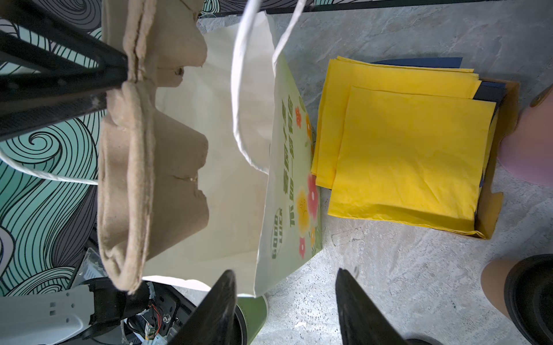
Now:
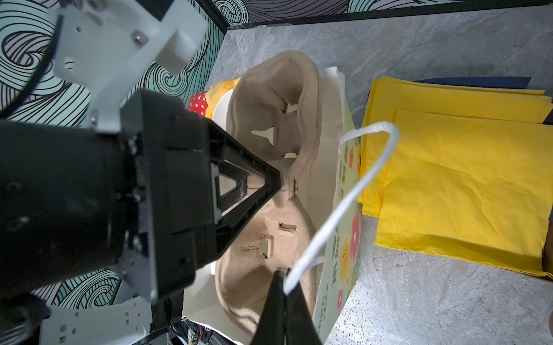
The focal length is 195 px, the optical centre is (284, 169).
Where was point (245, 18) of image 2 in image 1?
[216, 7]
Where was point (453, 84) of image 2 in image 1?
[400, 64]
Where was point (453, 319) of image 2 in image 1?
[402, 286]
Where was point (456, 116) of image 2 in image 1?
[402, 94]
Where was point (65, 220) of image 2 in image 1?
moved
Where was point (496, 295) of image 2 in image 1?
[439, 260]
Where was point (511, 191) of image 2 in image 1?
[449, 161]
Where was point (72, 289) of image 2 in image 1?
[11, 289]
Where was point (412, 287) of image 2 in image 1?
[366, 258]
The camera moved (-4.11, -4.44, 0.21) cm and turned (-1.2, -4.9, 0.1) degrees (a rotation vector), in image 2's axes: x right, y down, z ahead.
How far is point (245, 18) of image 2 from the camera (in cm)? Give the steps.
Same point in image 1: (216, 7)
Lens distortion: small, but non-square pixels can throw off triangulation
Estimated depth: about 65.3 cm
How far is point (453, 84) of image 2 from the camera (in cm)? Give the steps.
Same point in image 1: (400, 64)
Lens distortion: small, but non-square pixels can throw off triangulation
Estimated depth: about 29.2 cm
